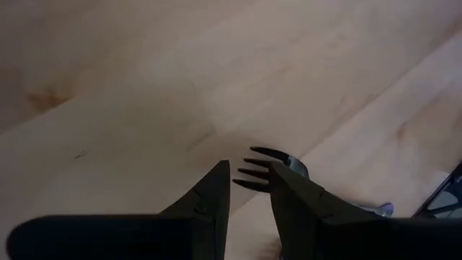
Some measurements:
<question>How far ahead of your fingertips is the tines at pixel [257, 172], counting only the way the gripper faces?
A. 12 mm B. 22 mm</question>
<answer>B</answer>
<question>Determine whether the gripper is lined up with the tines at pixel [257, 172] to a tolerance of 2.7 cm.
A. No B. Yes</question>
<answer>B</answer>
